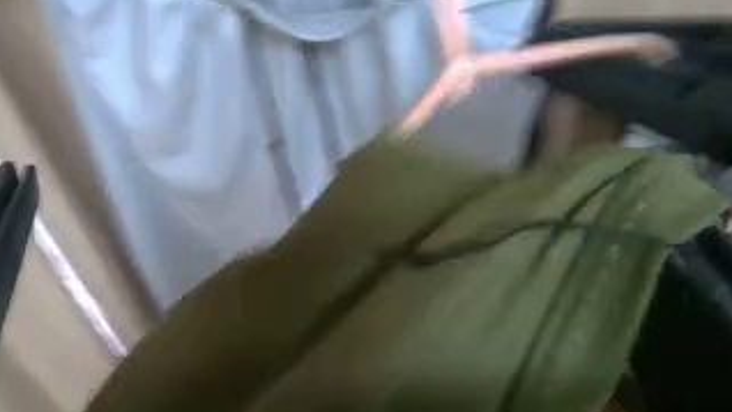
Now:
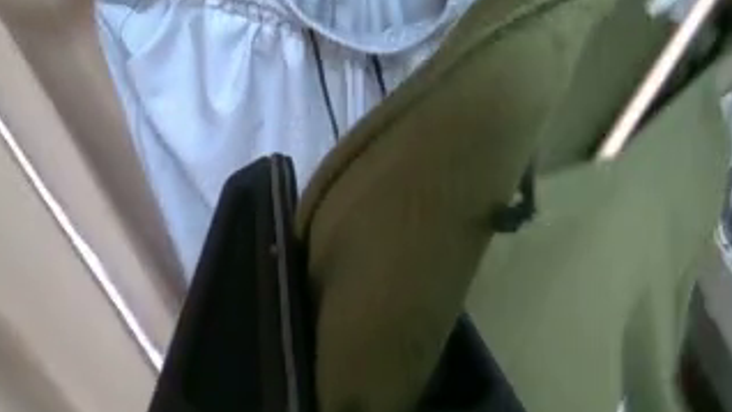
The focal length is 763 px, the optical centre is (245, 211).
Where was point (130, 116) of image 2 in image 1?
[71, 75]
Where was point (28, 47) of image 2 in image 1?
out of view
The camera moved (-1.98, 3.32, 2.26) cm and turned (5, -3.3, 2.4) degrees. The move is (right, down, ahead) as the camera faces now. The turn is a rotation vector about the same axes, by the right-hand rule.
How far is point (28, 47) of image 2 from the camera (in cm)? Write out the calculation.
Same point in image 1: out of view, so can't triangulate
Estimated depth: about 69.3 cm
